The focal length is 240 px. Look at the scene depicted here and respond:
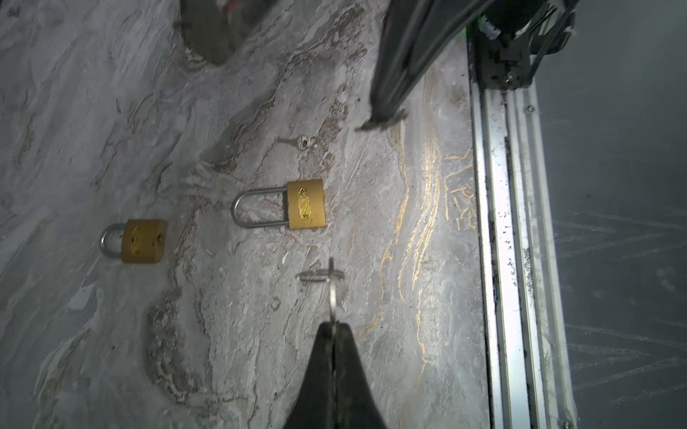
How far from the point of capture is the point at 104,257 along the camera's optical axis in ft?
0.976

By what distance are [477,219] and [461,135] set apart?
0.351 feet

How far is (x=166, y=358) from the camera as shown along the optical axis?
276 mm

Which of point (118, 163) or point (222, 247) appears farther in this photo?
point (118, 163)

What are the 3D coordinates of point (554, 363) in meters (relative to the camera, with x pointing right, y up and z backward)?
(0.244, -0.172, -0.271)

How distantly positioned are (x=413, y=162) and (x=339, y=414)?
295 mm

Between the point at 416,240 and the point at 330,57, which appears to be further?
the point at 330,57

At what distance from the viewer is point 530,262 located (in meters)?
0.291

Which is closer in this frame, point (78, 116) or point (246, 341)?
point (246, 341)

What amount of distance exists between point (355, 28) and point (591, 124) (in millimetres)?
349

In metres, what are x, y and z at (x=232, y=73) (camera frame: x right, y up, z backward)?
(-0.151, 0.171, -0.344)

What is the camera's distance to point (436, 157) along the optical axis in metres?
0.320

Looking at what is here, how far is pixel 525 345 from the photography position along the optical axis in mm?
276

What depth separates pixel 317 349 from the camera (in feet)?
0.253

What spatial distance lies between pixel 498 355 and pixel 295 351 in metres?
0.234

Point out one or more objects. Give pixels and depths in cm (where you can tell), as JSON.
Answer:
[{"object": "counter", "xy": [111, 111], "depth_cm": 33.4}, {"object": "key ring", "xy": [319, 275]}]

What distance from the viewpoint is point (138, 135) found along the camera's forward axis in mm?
327

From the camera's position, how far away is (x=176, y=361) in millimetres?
276
